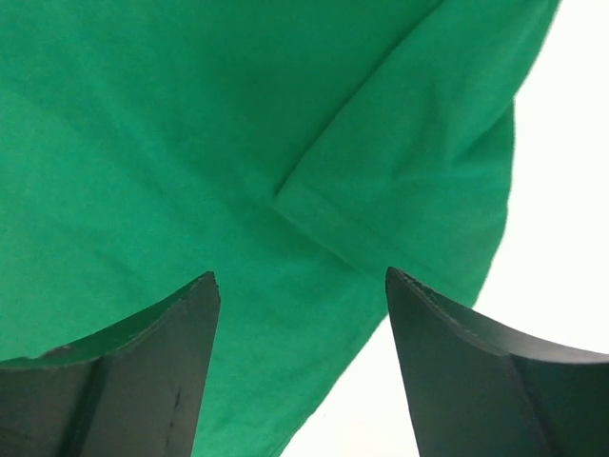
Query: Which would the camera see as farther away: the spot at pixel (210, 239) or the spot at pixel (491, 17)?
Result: The spot at pixel (210, 239).
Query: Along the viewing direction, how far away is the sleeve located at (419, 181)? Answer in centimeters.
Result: 20.3 cm.
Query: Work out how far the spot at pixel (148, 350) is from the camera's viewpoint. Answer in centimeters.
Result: 8.2 cm.
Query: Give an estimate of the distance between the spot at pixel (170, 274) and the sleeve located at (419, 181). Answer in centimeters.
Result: 15.8 cm.
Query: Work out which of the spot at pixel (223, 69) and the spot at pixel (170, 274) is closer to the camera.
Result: The spot at pixel (223, 69).
